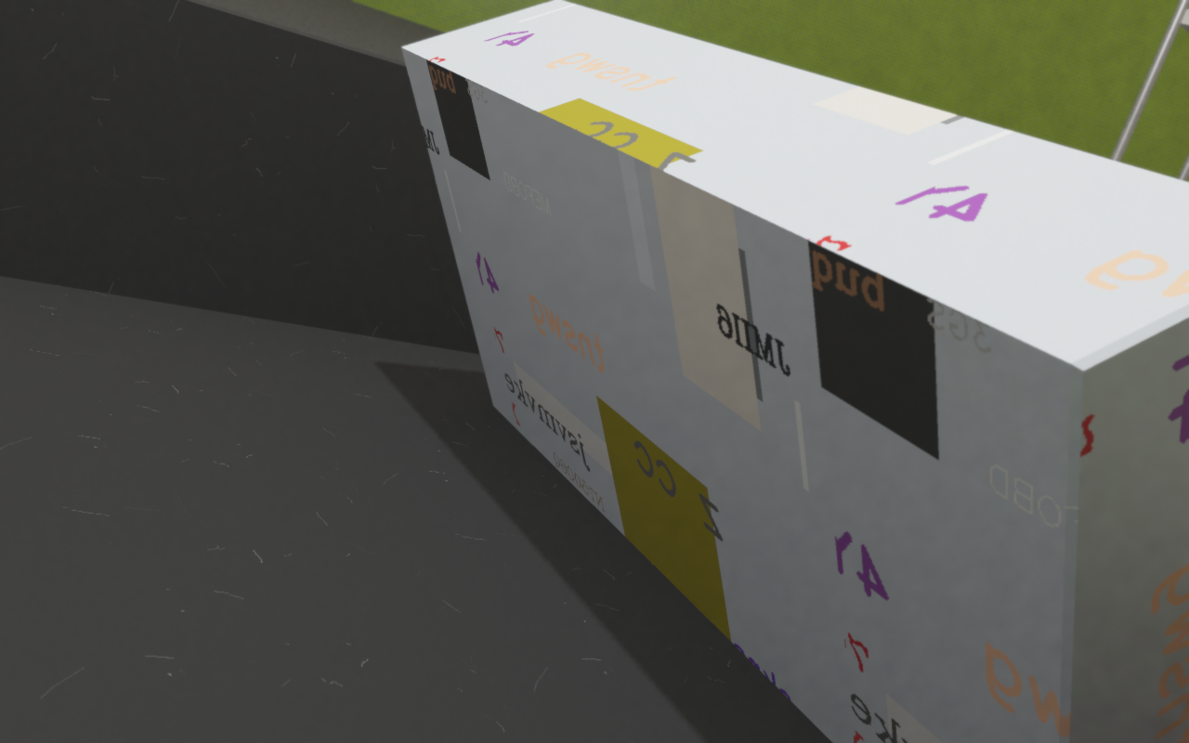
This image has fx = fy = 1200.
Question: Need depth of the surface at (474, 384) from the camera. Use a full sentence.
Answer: From the lens, the surface at (474, 384) is about 31.7 cm away.

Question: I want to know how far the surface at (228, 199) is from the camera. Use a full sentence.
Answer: Measured from the camera, the surface at (228, 199) is 29.5 cm away.

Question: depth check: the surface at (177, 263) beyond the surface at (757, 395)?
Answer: Yes.

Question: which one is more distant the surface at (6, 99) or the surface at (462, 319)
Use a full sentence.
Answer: Given the surface at (6, 99) and the surface at (462, 319), the farther one from the lens is the surface at (462, 319).

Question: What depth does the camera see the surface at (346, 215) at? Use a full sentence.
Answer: Along the camera's viewing axis, the surface at (346, 215) is 31.1 cm out.

